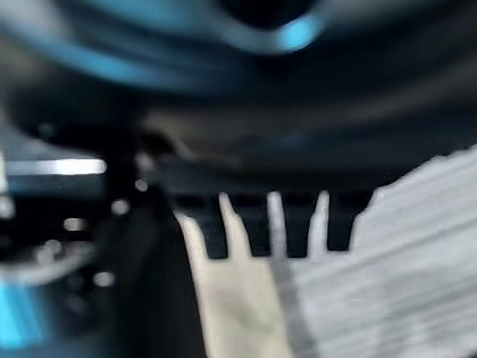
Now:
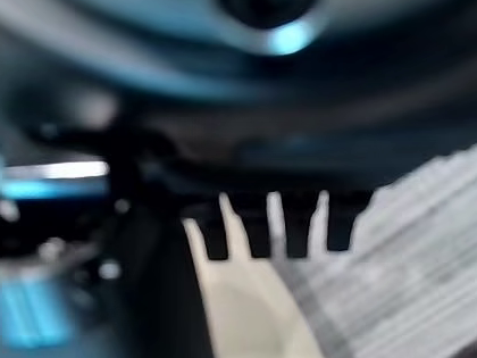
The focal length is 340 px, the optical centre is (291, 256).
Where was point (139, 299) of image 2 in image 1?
on the gripper
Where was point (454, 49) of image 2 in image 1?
on the gripper
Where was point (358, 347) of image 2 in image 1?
[326, 352]
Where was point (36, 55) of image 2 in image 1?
on the gripper
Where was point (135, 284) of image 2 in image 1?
on the gripper
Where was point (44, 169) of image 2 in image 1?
moved
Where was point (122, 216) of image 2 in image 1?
on the gripper
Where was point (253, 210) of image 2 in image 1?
on the gripper
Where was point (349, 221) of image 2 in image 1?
on the gripper
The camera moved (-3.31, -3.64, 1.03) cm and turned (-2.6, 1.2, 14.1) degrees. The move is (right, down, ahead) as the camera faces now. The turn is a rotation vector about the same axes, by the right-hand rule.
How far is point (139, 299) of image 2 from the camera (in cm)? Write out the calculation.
Match in image 1: it moves with the camera, so can't triangulate
Depth by eye ≈ 6.4 cm
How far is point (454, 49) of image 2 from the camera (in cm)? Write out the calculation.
Match in image 1: it moves with the camera, so can't triangulate
Depth by eye ≈ 4.8 cm
